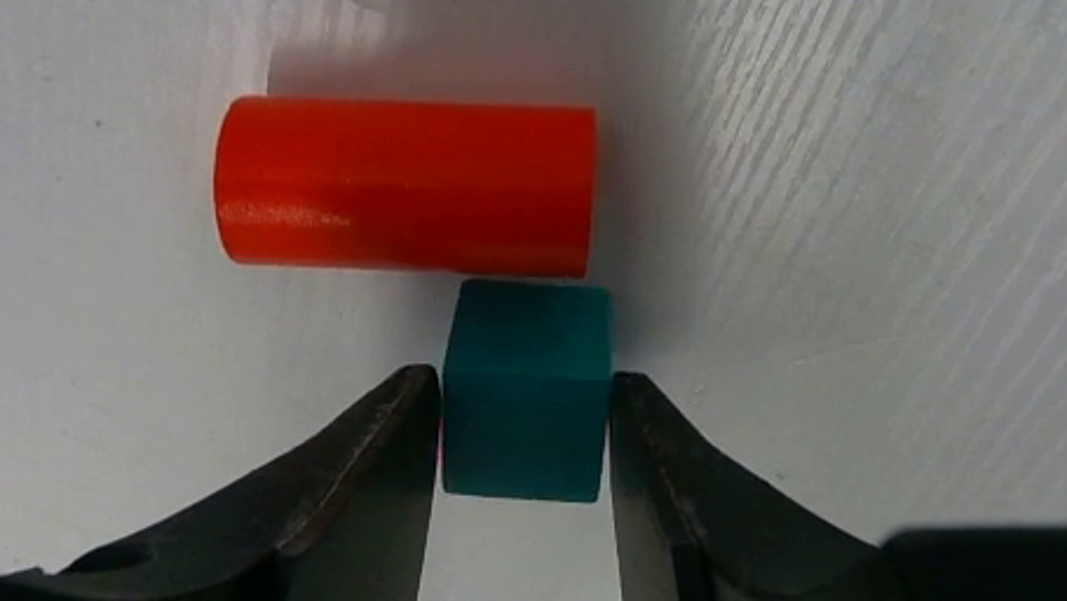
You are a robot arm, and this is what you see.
If the wrist rolled 180 degrees so the camera is upside down, would the small teal cube at (528,367) show up to the left or right of the red cylinder at (324,184)? -> left
If this photo were turned upside down, which would then appear lower in it: the small teal cube at (528,367) or the red cylinder at (324,184)? -> the red cylinder
With x increasing toward the image's left edge, which of the small teal cube at (528,367) or the red cylinder at (324,184) has the smaller x? -> the small teal cube
Turn the image a quarter turn anticlockwise: which of the small teal cube at (528,367) or the red cylinder at (324,184) is then nearer the right-hand edge? -> the small teal cube
